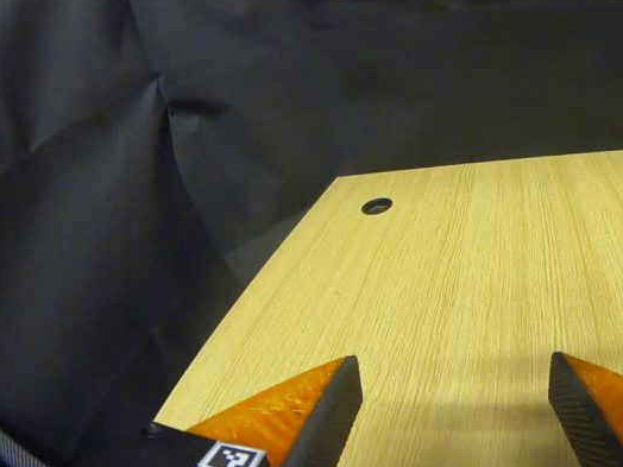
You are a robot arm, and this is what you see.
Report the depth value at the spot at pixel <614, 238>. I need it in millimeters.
About 295mm from the camera.
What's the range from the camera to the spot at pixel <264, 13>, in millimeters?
Approximately 505mm.
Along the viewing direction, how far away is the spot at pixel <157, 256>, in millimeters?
The depth is 666mm.
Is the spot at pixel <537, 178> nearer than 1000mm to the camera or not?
Yep
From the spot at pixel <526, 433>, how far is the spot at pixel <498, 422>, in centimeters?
Just about 2.2cm.
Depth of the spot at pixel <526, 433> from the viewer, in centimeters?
That's 19.2cm.
